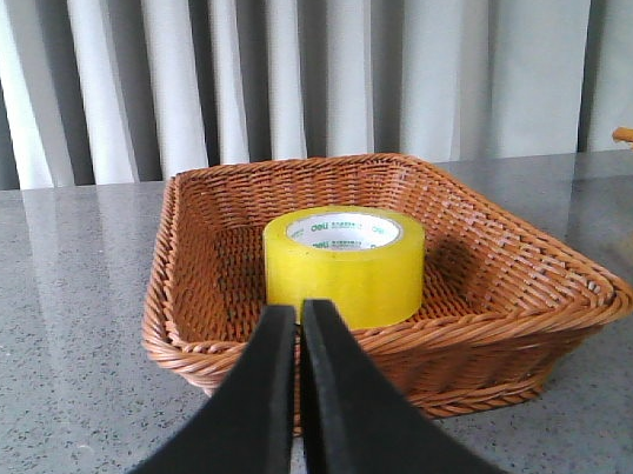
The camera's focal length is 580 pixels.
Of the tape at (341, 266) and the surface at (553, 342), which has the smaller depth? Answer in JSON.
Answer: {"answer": "surface at (553, 342)"}
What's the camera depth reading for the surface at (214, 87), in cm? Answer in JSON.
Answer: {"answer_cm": 76.9}
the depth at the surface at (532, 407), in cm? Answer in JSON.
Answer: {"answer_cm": 31.6}
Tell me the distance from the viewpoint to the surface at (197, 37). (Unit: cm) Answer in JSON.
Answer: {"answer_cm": 73.9}
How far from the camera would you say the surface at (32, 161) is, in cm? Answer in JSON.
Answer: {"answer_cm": 73.8}
